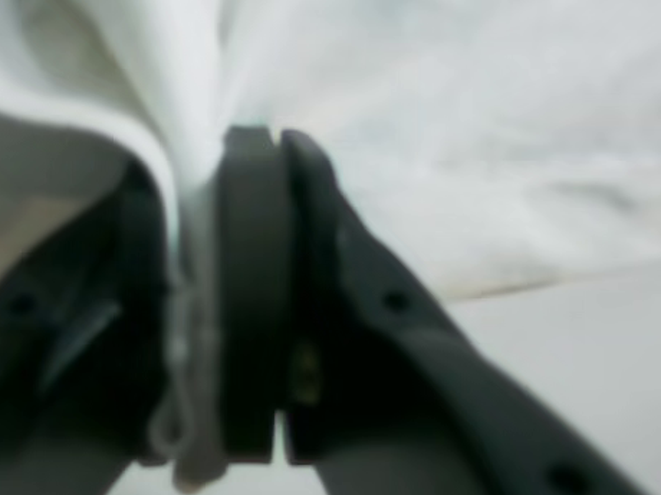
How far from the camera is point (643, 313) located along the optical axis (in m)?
0.18

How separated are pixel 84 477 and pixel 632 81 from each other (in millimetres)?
122

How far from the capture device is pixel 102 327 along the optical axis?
0.08m

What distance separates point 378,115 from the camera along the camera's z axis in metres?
0.13

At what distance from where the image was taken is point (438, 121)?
13.9 centimetres

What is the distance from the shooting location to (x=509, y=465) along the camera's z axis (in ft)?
0.22

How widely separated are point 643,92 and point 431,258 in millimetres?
52

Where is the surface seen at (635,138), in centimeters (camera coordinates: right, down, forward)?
(5.7, -2.1, 15.8)

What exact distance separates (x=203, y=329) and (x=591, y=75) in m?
0.09

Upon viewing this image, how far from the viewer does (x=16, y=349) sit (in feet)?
0.24

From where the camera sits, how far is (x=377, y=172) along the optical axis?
5.36 inches

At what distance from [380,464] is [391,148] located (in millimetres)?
65

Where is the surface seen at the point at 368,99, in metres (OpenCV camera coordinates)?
(0.006, -0.025, 0.132)

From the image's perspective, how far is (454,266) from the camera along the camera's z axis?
0.15 m

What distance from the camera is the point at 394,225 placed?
140mm

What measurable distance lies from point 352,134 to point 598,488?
78 millimetres

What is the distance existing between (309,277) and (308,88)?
43 millimetres

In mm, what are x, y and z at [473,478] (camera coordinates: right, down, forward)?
(11, 19, 67)
